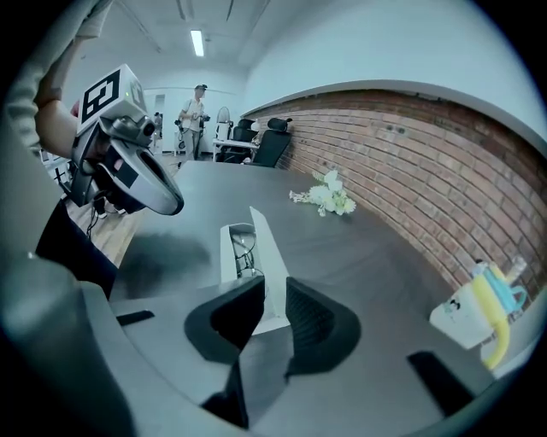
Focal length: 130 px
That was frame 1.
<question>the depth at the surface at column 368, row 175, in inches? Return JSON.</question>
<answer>{"result_in": 24.8}</answer>
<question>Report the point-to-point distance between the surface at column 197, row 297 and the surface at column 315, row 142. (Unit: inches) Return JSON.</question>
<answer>{"result_in": 47.5}</answer>
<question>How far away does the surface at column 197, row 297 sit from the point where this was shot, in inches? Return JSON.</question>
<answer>{"result_in": 4.8}</answer>
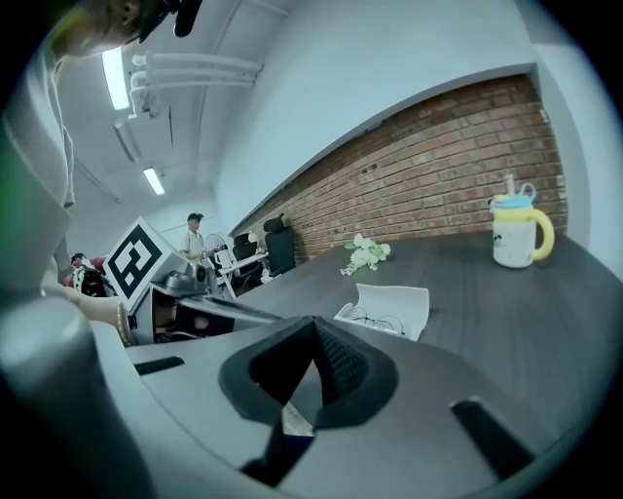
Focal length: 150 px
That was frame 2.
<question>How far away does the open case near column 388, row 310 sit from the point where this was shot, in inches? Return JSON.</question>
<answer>{"result_in": 10.4}</answer>
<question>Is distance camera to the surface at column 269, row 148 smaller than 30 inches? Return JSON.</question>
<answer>{"result": false}</answer>
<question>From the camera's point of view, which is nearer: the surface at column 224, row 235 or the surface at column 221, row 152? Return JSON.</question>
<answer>{"result": "surface at column 221, row 152"}</answer>
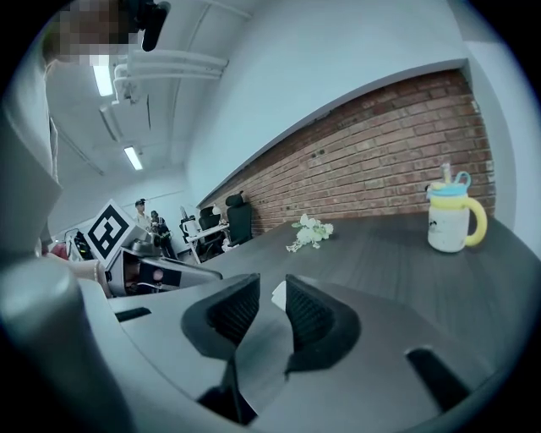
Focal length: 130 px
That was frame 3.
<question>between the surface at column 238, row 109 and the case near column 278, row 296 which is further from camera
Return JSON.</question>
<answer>{"result": "surface at column 238, row 109"}</answer>
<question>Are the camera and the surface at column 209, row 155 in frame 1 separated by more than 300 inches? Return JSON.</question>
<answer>{"result": false}</answer>
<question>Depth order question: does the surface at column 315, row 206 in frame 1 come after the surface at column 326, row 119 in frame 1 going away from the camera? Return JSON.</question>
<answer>{"result": false}</answer>
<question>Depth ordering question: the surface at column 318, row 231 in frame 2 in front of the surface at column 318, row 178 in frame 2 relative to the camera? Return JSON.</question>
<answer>{"result": false}</answer>
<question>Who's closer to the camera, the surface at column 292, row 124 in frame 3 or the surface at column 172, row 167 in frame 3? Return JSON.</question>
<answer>{"result": "surface at column 292, row 124 in frame 3"}</answer>
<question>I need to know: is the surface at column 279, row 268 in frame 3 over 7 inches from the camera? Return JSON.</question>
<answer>{"result": true}</answer>
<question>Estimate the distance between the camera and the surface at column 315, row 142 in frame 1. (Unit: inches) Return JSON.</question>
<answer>{"result_in": 38.6}</answer>
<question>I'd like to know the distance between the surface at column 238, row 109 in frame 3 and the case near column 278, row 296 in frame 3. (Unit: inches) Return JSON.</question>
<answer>{"result_in": 59.9}</answer>
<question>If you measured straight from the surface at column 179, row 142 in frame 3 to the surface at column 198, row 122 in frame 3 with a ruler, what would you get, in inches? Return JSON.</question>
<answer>{"result_in": 49.3}</answer>
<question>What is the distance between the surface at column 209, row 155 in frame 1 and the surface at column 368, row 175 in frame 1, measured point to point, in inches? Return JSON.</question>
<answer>{"result_in": 168.7}</answer>
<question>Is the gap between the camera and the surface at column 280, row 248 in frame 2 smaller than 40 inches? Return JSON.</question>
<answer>{"result": false}</answer>
